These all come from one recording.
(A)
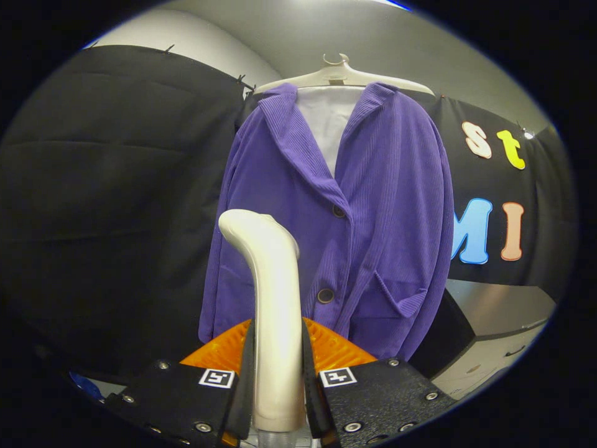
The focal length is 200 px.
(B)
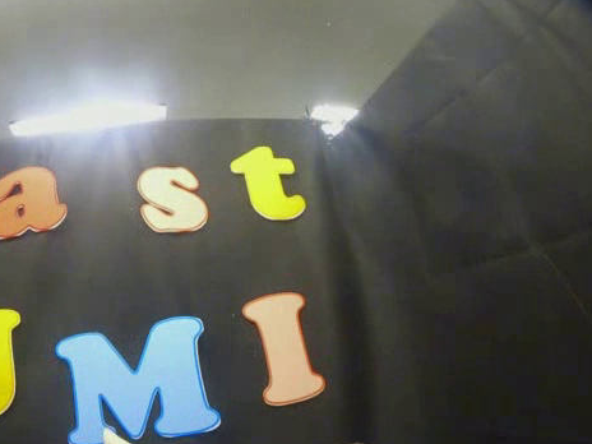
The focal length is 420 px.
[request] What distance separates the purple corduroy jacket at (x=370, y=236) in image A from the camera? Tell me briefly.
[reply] It's roughly 22.9 cm from the lens.
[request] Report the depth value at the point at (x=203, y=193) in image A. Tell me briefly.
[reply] Somewhere near 82.8 cm.
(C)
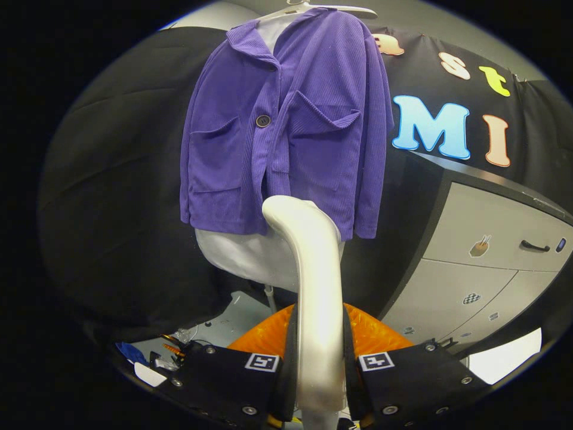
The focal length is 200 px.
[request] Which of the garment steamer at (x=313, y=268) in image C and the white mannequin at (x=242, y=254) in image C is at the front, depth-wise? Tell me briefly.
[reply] The closer one is the garment steamer.
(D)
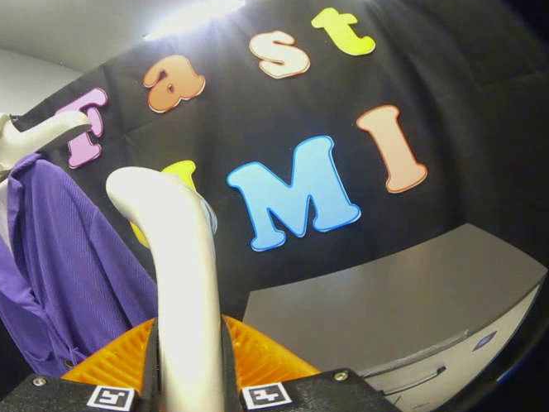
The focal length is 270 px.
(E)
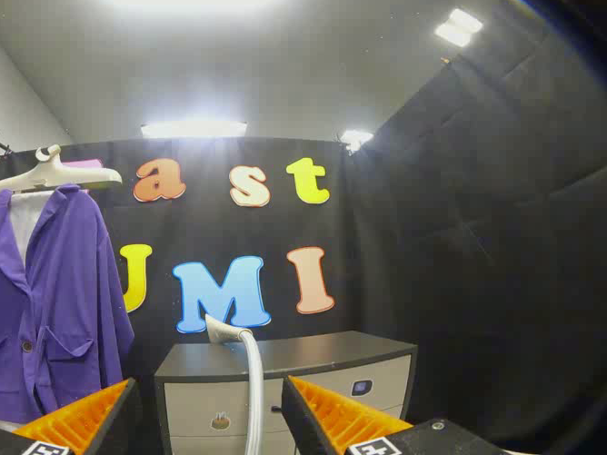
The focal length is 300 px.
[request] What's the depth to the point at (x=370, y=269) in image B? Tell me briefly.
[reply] Depth: 100.0 cm.
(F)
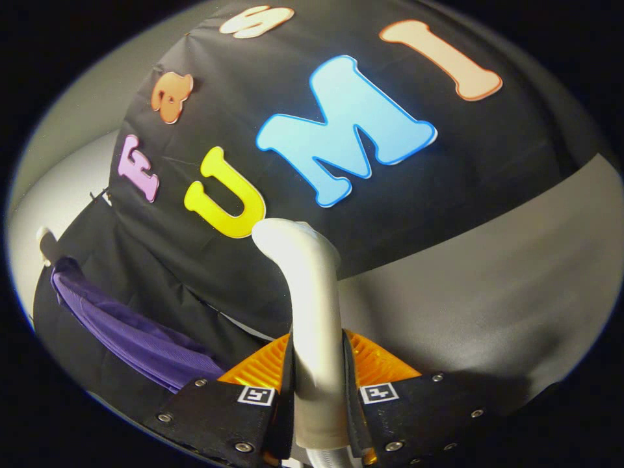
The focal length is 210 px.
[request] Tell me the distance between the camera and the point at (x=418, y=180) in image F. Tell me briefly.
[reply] 41.1 cm from the camera.
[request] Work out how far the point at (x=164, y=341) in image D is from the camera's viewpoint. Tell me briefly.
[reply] Close to 9.7 cm.
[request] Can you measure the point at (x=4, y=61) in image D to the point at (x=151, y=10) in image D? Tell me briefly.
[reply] About 158.1 cm.
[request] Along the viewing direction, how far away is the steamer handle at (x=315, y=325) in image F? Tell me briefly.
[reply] Somewhere near 11.2 cm.
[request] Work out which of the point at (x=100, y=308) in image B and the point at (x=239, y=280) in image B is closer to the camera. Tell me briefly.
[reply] Going with the point at (x=100, y=308) in image B.
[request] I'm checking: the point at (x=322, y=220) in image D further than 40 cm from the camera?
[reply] yes
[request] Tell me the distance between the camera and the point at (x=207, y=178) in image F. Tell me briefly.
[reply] Close to 60.3 cm.
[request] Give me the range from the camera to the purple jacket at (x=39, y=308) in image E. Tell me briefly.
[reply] It's about 35.0 cm away.
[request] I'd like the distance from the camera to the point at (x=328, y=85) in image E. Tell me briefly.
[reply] Close to 275.3 cm.
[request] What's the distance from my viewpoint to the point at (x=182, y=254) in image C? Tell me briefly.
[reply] It's about 88.3 cm away.
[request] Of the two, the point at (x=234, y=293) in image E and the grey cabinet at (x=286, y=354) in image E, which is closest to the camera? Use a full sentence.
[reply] The grey cabinet at (x=286, y=354) in image E is closer to the camera.
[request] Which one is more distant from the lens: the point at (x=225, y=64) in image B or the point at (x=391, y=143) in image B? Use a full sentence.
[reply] The more distant is the point at (x=225, y=64) in image B.
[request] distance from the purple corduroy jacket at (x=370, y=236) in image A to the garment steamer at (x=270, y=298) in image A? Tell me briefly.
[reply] 15.7 cm
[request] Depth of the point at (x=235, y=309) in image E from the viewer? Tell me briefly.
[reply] 100.4 cm from the camera.
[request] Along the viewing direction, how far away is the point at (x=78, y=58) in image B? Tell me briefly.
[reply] I'd estimate 234.3 cm.
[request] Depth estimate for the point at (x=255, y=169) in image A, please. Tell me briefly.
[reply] Roughly 29.7 cm.
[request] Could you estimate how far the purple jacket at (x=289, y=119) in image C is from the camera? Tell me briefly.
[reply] It's roughly 23.3 cm from the lens.
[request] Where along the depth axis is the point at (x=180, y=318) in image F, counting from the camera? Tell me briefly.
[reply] Maybe 86.2 cm.
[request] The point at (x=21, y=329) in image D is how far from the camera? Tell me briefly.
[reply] Approximately 28.2 cm.
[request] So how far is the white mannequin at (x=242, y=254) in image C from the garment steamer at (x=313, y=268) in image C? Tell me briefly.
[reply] I get 24.3 cm.
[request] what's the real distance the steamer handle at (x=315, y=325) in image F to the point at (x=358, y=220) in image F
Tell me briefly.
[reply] About 45.1 cm, straight-line.
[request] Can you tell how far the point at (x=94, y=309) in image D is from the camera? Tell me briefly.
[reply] Close to 27.7 cm.
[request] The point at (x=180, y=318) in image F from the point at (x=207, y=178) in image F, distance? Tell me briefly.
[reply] 81.9 cm
